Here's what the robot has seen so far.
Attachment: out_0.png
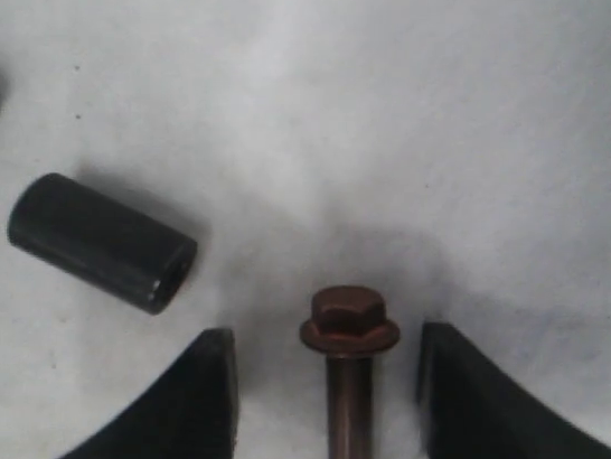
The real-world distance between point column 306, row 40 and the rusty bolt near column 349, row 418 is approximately 8.1 centimeters.
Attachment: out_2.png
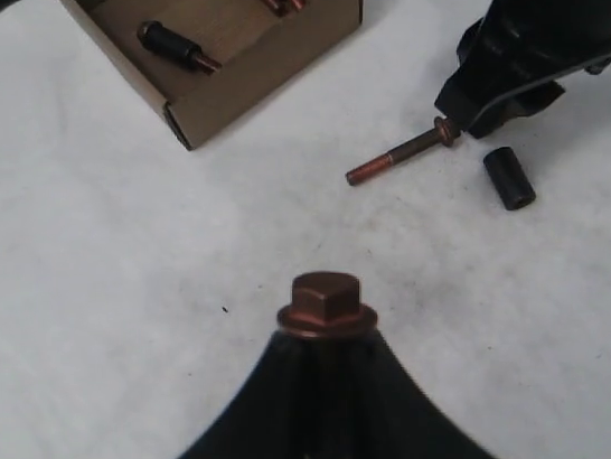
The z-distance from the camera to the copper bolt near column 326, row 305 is 10.3 centimeters.
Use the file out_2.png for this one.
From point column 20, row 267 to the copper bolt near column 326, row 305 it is 28.9 centimeters.
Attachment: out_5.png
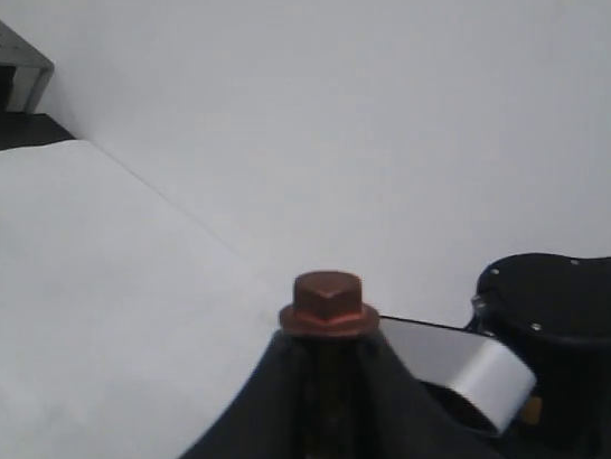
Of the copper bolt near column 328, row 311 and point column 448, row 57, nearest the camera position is the copper bolt near column 328, row 311.
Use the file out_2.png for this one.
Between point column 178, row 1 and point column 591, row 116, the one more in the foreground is point column 591, row 116.
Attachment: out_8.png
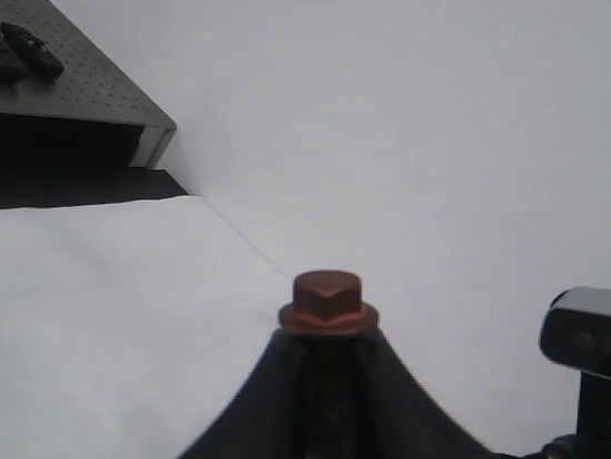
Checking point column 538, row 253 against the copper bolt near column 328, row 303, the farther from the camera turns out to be point column 538, row 253.
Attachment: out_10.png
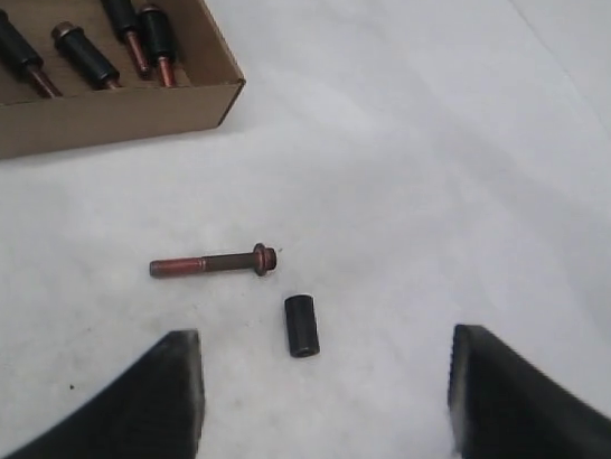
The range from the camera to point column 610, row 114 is 60.7 centimeters.
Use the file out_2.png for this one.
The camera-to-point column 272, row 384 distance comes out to 9.1 centimeters.
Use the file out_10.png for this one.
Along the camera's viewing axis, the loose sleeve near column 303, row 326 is 32.1 centimeters out.
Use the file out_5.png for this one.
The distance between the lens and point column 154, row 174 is 72.7 centimeters.
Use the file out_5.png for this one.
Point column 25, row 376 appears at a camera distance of 43.5 centimeters.
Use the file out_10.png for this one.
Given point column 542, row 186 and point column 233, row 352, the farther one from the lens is point column 542, row 186.
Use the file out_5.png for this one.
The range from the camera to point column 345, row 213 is 64.9 centimeters.
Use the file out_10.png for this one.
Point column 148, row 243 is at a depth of 31.5 centimeters.
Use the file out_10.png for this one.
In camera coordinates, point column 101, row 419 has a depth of 8.3 centimeters.
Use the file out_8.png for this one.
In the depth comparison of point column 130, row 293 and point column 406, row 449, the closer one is point column 406, row 449.
